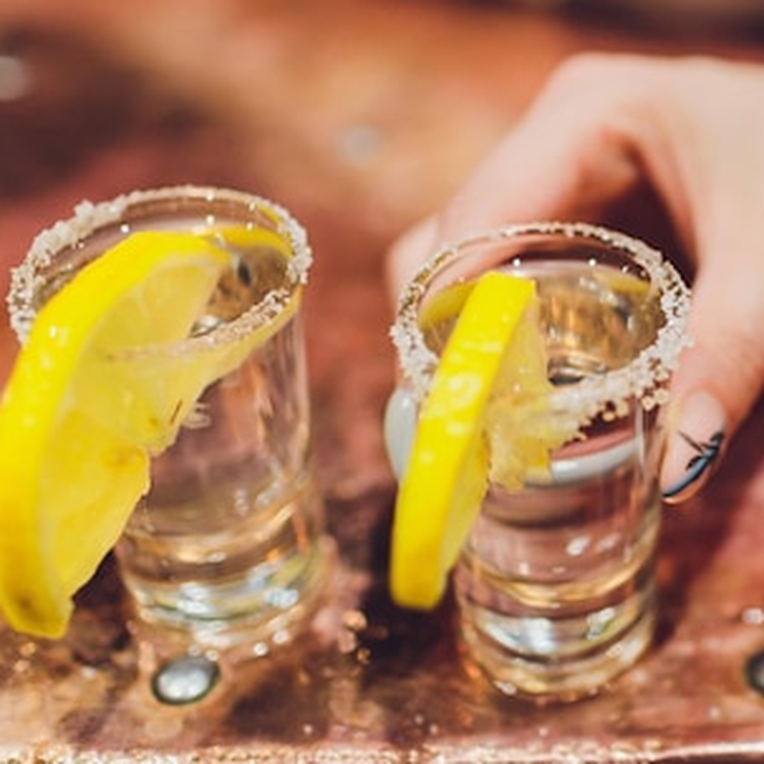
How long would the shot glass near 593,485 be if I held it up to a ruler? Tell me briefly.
Roughly 7.0 cm.
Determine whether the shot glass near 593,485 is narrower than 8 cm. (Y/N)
Y.
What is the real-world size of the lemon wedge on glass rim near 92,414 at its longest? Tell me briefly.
Around 5.7 cm long.
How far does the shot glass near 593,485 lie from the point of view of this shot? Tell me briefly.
I'd estimate 35.9 cm.
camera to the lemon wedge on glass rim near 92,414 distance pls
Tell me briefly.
The camera is 33.8 cm from the lemon wedge on glass rim near 92,414.
